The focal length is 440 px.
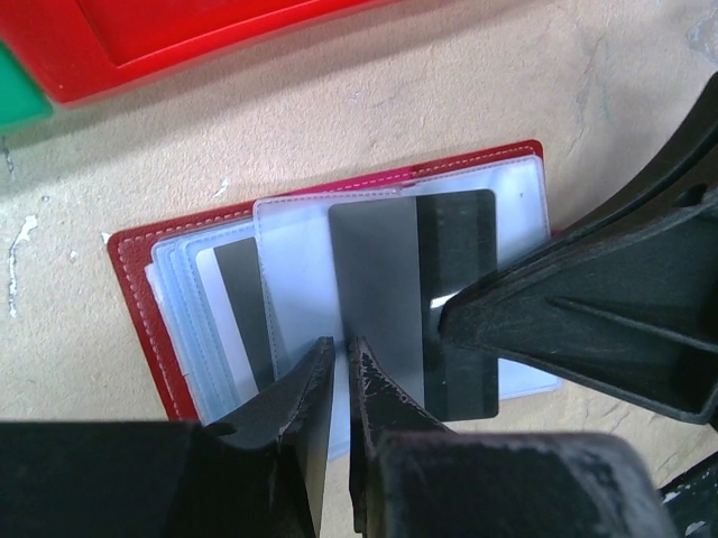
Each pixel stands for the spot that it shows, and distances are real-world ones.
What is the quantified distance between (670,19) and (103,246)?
24.6 cm

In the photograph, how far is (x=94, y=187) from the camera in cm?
12.7

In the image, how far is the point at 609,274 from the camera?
13.1 cm

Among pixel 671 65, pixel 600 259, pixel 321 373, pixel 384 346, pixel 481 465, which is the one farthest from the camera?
pixel 671 65

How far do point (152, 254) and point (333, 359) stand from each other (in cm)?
6.4

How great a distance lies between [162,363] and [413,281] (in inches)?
3.49

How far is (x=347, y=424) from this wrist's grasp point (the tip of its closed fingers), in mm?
36

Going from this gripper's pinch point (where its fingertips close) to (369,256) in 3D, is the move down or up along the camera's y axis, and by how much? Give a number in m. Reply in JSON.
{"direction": "up", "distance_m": 0.031}

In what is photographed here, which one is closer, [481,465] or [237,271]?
[481,465]

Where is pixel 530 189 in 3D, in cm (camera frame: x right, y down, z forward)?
(6.3, -3.2, 16.5)

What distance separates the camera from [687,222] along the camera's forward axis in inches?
4.75

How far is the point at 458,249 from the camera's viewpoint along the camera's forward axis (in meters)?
0.16

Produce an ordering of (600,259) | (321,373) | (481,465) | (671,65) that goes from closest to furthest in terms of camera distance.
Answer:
(481,465) → (321,373) → (600,259) → (671,65)

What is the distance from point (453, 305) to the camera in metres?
0.15

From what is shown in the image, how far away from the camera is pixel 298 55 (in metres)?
0.14

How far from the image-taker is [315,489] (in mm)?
94

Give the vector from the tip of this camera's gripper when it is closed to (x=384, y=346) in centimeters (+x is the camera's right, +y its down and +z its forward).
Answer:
(1.5, 0.2, 1.0)

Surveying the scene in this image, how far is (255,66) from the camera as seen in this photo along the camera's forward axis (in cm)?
13.6

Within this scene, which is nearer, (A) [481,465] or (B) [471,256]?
(A) [481,465]

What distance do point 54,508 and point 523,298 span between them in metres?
0.13

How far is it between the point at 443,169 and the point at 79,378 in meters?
0.14

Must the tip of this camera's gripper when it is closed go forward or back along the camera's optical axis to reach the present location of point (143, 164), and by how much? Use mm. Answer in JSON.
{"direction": "back", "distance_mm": 18}

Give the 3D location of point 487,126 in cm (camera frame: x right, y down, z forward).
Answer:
(4.8, -5.7, 16.9)

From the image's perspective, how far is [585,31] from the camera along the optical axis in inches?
6.95

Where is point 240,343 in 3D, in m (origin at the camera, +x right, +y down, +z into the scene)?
(-0.040, 0.023, 0.142)

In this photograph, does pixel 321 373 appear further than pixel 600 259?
No

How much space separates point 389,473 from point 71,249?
13.2cm
